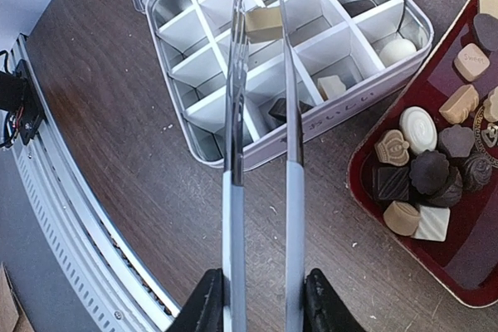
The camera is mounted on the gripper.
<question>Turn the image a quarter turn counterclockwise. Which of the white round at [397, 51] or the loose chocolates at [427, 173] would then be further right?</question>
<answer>The loose chocolates.</answer>
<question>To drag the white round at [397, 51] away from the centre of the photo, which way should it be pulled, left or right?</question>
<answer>Right.</answer>
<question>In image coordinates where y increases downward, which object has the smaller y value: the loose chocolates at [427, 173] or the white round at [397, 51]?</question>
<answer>The white round.</answer>
